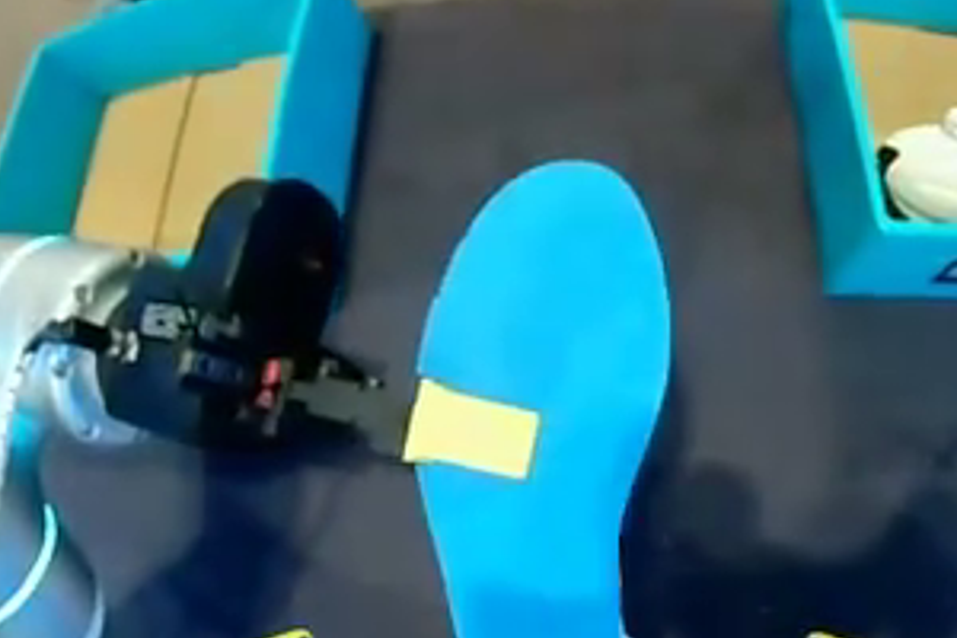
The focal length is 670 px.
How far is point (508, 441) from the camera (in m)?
0.219
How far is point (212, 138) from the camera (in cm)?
58.9
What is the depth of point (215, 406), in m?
0.217
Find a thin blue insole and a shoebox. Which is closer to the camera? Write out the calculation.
Thin blue insole: at (550, 320), depth ≈ 23.5 cm
Shoebox: at (208, 81), depth ≈ 60.2 cm
Depths: 23.5 < 60.2
Answer: thin blue insole
